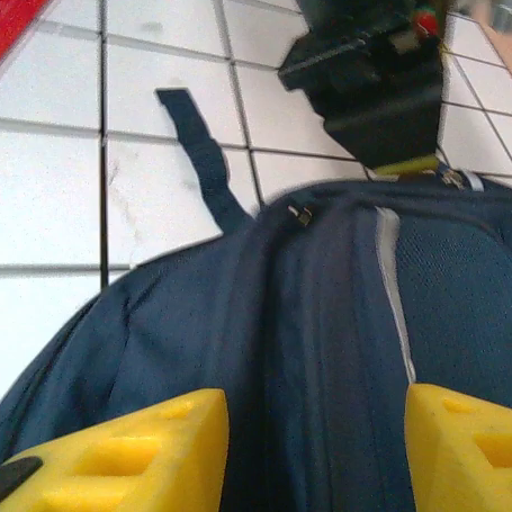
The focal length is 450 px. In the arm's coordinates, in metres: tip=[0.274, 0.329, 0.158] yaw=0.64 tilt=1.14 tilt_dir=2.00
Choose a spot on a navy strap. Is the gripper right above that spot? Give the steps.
Navy strap: pixel (204, 151)
Going straight down, the gripper lands at: (180, 497)
Gap right in the image ≈ -0.017 m, ignoring height (the point only appears right of the landing spot because of the viewpoint)
Gap up in the image ≈ 0.211 m
Image right, in the arm's axes = (cos(yaw), sin(yaw)) = (cos(0.64), sin(0.64)) = (0.802, 0.597)
Image up, in the arm's axes = (-sin(yaw), cos(yaw)) = (-0.597, 0.802)
Move = gap right × image right + gap up × image up = -0.017 × (0.802, 0.597) + 0.211 × (-0.597, 0.802) = (-0.140, 0.159) m
New position = tip + move = (0.274, 0.329) + (-0.140, 0.159) = (0.134, 0.488) m
Length of the move = √((-0.140)² + 0.159²) = 0.212 m
Lined up (within 0.02 m)? 0.212 ≥ 0.02, so no
